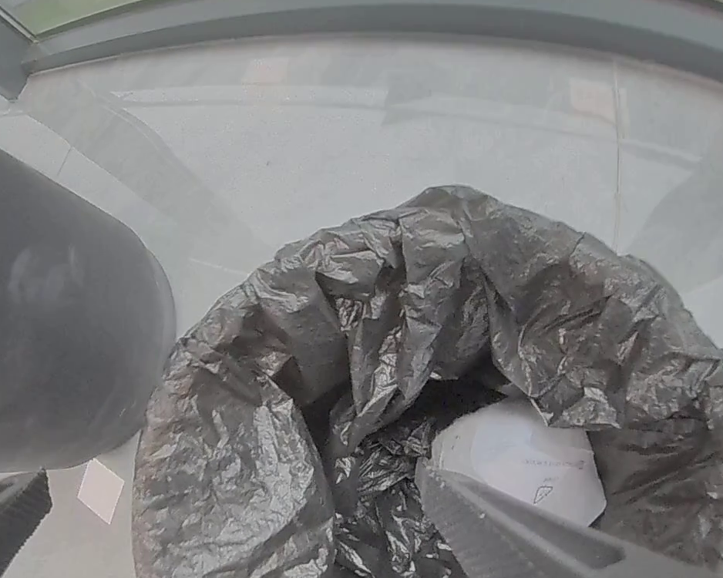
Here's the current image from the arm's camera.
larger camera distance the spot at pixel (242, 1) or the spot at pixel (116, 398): The spot at pixel (242, 1).
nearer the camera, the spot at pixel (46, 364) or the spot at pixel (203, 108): The spot at pixel (46, 364).
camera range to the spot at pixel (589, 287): 135 mm.
